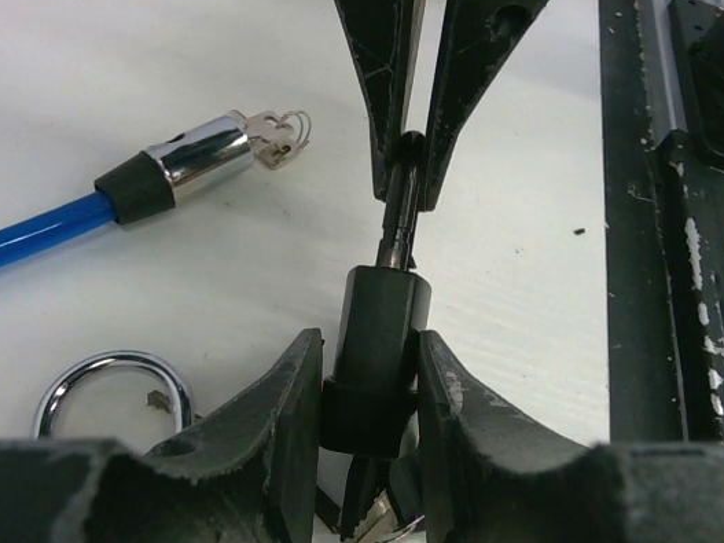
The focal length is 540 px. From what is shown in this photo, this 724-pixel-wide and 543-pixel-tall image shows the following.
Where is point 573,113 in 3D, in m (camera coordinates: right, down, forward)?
(0.127, -0.095, 0.315)

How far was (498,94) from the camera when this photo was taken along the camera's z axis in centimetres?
31.1

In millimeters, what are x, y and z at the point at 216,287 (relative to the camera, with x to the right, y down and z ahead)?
(-55, 6, 206)

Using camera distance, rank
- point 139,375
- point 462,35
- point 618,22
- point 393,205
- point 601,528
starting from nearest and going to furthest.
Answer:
point 601,528 < point 462,35 < point 393,205 < point 139,375 < point 618,22

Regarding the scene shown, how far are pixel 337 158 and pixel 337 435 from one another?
0.16 m

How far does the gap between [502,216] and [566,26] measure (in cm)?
20.4

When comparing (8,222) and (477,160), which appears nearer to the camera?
(8,222)

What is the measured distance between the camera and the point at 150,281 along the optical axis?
0.20 meters

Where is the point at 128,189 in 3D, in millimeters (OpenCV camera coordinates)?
(-87, -31, 201)

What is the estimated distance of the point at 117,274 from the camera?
202 millimetres

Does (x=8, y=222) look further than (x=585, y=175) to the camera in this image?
No

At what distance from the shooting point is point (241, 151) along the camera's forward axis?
225 millimetres

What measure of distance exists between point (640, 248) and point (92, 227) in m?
0.27

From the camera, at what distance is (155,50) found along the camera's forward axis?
10.89 inches

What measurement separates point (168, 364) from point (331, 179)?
0.11 metres

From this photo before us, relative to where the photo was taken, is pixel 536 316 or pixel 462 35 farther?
pixel 536 316

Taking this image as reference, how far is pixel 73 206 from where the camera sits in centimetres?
19.7

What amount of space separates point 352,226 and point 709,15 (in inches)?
14.21

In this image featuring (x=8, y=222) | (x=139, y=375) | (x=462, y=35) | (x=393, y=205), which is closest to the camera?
(x=462, y=35)

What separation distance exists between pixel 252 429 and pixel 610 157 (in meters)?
0.31

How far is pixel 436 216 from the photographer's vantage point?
0.809ft

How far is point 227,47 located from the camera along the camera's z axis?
0.948 feet

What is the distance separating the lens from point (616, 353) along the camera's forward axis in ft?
0.79
